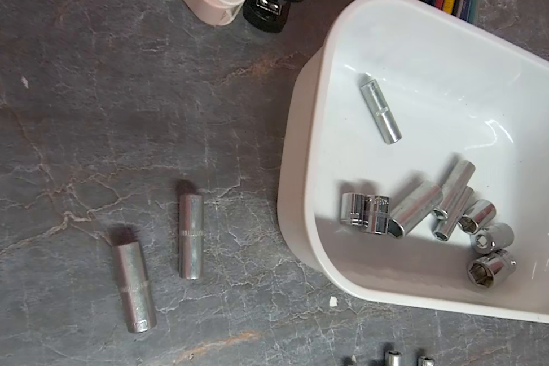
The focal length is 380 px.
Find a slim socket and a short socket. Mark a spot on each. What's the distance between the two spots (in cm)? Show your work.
Slim socket: pixel (372, 92), depth ≈ 28.0 cm
Short socket: pixel (488, 270), depth ≈ 30.6 cm
Gap across the image ≈ 16.3 cm
Depth gap = 30.6 - 28.0 = 2.6 cm
Total distance = √(gap across the image² + depth gap²) = √(16.3² + 2.6²) = 16.5 cm
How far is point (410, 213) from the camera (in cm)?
28.1
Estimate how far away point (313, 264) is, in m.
0.22
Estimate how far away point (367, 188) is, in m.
0.28
